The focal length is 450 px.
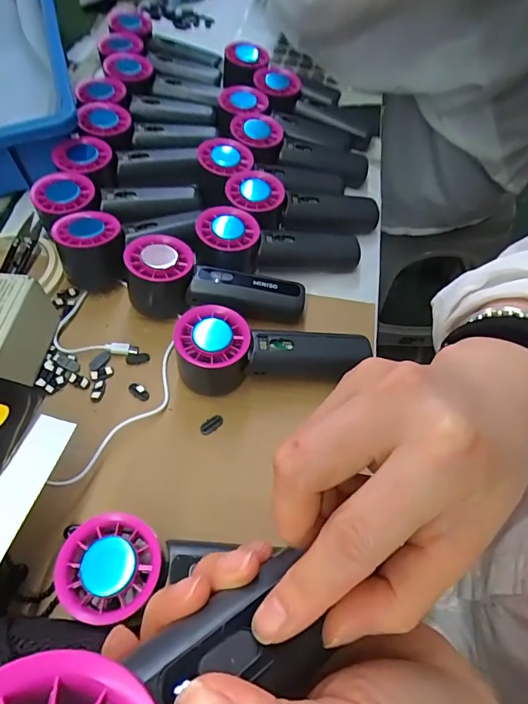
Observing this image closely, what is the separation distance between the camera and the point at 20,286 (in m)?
0.345

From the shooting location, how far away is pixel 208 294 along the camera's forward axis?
1.306 ft

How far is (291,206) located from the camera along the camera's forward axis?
45.2cm

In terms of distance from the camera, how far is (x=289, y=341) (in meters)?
0.363

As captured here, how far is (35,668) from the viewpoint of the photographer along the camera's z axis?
11.2 cm

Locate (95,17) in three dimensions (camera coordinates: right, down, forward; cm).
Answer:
(-26.5, -52.5, 70.9)

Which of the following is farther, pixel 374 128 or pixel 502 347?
pixel 374 128

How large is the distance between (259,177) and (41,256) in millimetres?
231

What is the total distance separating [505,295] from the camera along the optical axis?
26.3 cm

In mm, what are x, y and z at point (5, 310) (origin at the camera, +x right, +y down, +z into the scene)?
(-193, -31, 337)

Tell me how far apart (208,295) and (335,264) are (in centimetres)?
13.1

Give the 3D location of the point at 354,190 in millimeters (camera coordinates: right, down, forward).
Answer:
(102, -182, 508)

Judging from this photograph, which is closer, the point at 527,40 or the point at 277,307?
the point at 277,307

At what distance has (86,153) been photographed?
47.8cm

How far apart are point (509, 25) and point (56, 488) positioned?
69.5cm

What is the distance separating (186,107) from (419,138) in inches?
13.16

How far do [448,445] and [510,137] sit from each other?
70.4 cm

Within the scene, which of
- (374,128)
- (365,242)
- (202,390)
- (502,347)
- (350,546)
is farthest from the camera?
(374,128)

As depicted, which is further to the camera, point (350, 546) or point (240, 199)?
point (240, 199)

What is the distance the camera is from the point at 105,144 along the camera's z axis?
0.467 m

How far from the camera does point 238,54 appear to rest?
0.578 meters

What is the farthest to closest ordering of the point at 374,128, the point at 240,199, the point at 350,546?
1. the point at 374,128
2. the point at 240,199
3. the point at 350,546

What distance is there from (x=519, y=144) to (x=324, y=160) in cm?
36.6
